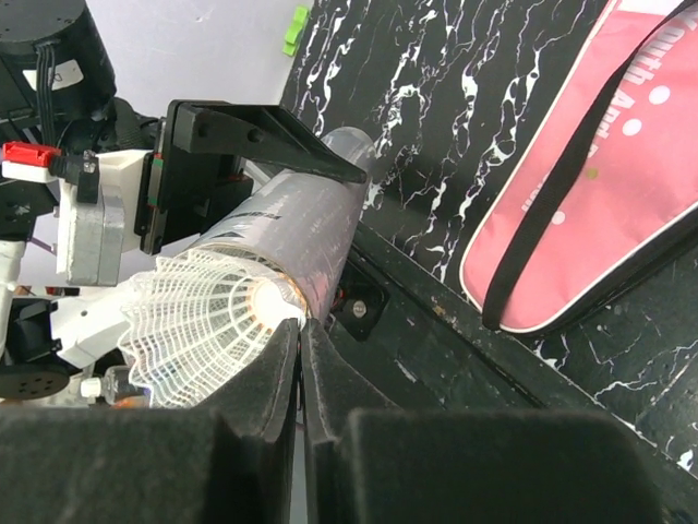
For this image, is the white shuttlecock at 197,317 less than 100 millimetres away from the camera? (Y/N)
N
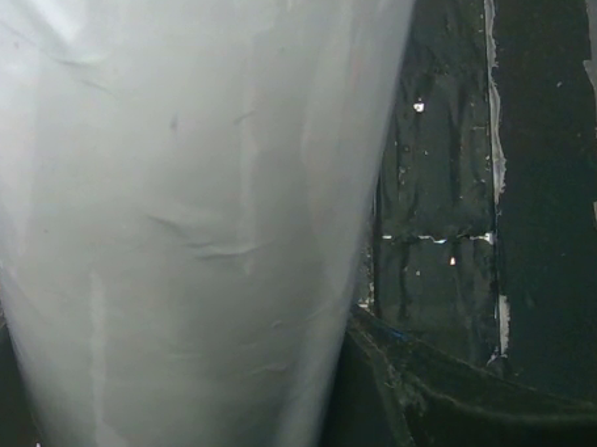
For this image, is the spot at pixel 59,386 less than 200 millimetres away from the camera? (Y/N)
Y
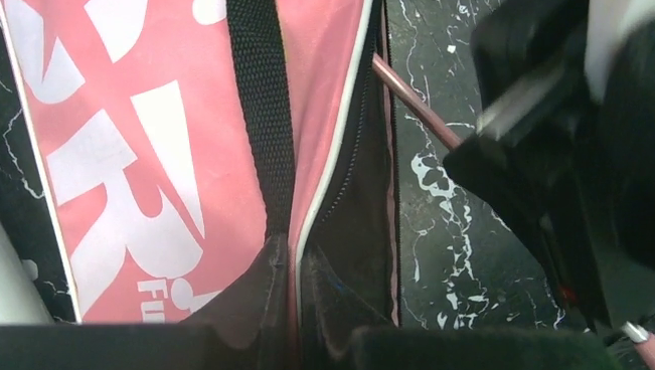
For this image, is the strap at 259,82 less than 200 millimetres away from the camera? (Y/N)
Y
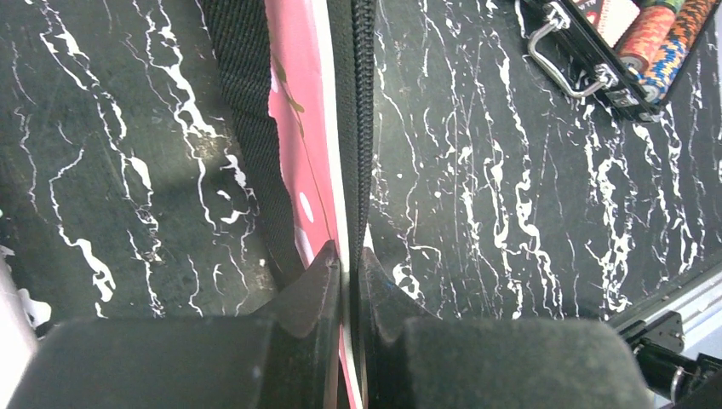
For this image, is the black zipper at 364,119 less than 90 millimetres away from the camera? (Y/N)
N
